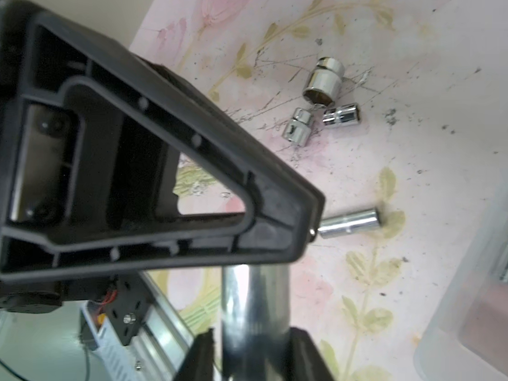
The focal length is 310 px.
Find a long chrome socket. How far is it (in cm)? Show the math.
Pixel: (253, 314)
Opposite edges: (221, 342), (287, 342)
Size in pixels = 287 - 221 = 66 px
Actual size: about 1.8 cm
Depth = focal length * actual size / size in pixels = 310 * 1.8 / 66 = 8.5 cm
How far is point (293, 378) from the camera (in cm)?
7.8
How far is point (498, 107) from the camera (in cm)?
20.9
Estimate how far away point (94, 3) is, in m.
0.107
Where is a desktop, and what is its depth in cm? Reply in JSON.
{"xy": [470, 24], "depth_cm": 23.0}
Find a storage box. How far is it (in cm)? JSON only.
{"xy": [501, 236], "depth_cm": 19.3}
